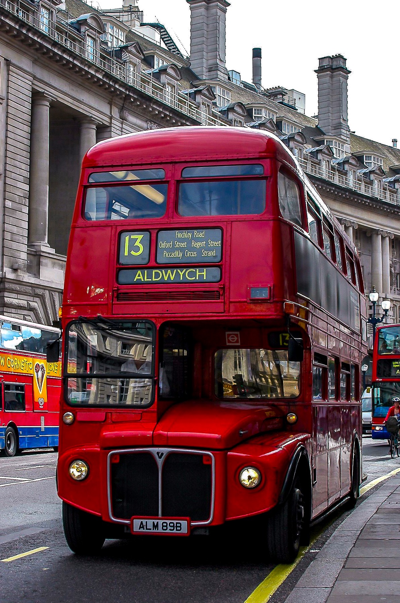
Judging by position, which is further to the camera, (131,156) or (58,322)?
(58,322)

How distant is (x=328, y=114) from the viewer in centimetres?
7869

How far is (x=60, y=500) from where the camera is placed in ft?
43.3

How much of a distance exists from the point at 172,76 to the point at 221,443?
1943 inches

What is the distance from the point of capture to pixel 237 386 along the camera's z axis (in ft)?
28.6

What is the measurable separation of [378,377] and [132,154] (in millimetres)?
25932

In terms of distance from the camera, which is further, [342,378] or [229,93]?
[229,93]

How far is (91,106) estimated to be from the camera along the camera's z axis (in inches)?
1774

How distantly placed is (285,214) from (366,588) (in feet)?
12.1

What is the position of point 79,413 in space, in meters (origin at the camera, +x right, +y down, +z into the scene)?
(-1.13, 1.05, 8.00)

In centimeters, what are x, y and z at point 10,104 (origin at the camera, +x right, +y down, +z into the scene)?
(-857, -893, 3856)

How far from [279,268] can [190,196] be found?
117 centimetres

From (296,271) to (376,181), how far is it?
7241 cm

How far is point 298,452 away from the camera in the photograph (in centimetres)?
791

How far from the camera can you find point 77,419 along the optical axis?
8000mm

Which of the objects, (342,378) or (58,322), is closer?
(342,378)

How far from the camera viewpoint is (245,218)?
8125 millimetres

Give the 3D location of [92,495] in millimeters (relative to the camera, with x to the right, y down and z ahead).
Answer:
(-955, 1725, 7566)

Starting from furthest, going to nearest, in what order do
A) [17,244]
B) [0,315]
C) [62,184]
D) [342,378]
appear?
[62,184]
[17,244]
[0,315]
[342,378]

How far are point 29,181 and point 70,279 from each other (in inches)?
1345

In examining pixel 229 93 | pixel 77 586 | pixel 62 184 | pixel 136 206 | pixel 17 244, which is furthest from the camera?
pixel 229 93

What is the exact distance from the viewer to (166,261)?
26.6 feet

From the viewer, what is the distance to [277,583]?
6961 mm
